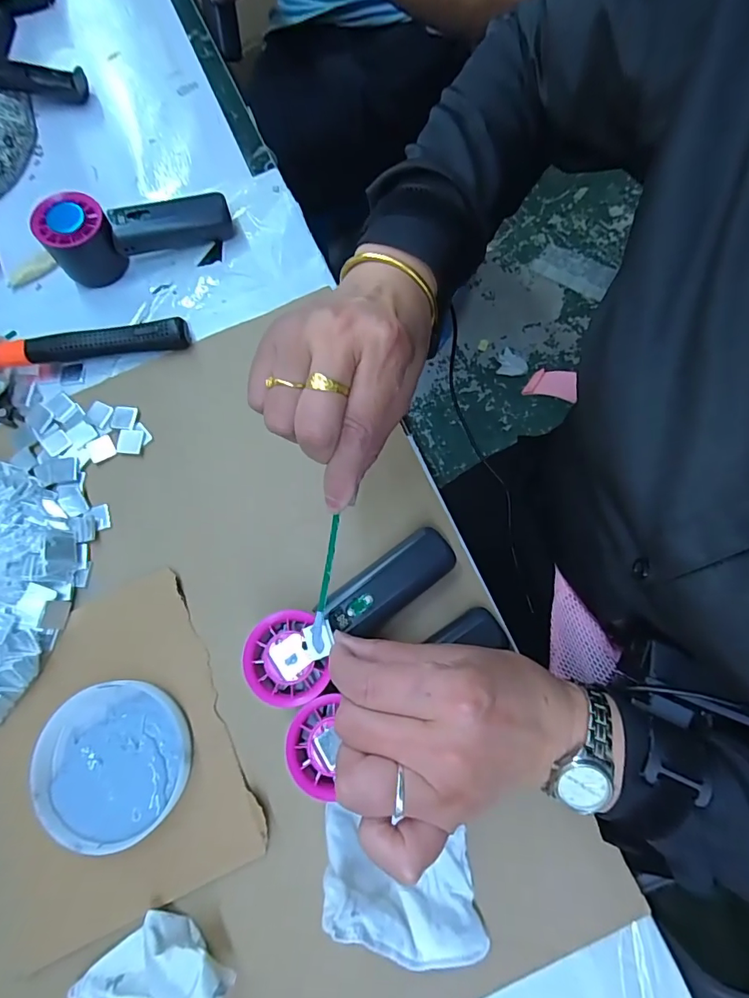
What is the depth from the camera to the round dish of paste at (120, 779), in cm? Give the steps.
Opposite edges: (110, 682), (110, 855)
Real size parallel to the image plane ≈ 11.8 cm
Size in pixels = 855 - 682 = 173 px
Focal length ≈ 470 px
Distance = focal length * real size / size in pixels = 470 * 11.8 / 173 = 32.1 cm
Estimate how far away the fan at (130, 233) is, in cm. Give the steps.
Opposite edges: (32, 232), (234, 232)
Real size parallel to the image plane ≈ 17.9 cm
Size in pixels = 234 - 32 = 202 px
Distance = focal length * real size / size in pixels = 470 * 17.9 / 202 = 41.6 cm
